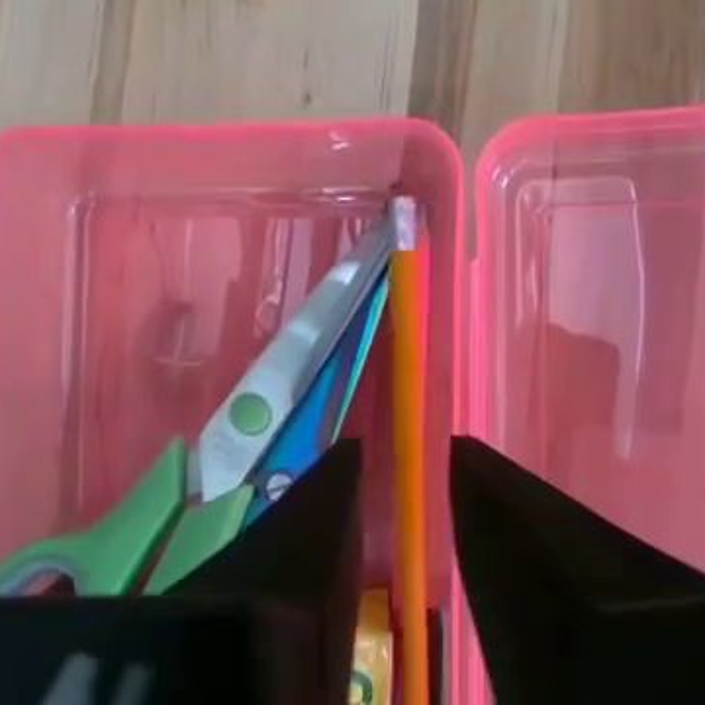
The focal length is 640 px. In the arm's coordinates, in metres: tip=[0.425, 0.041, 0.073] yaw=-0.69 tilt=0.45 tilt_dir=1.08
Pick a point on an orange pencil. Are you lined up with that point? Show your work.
Orange pencil: at (410, 420)
Spot straight below the gripper: (415, 443)
Offset right in the image: about -0.001 m
Offset up in the image: about 0.006 m
Image right, in the arm's axes = (cos(yaw), sin(yaw)) = (cos(-0.69), sin(-0.69)) = (0.771, -0.637)
Image up, in the arm's axes = (-sin(yaw), cos(yaw)) = (0.637, 0.771)
Move = offset right * image right + offset up * image up = -0.001 * (0.771, -0.637) + 0.006 * (0.637, 0.771) = (0.003, 0.005) m
New position = tip + move = (0.425, 0.041) + (0.003, 0.005) = (0.428, 0.046) m
Distance to move = sqrt(0.003^2 + 0.005^2) = 0.006 m
Lined up (within 0.02 m)? 0.006 < 0.02, so yes
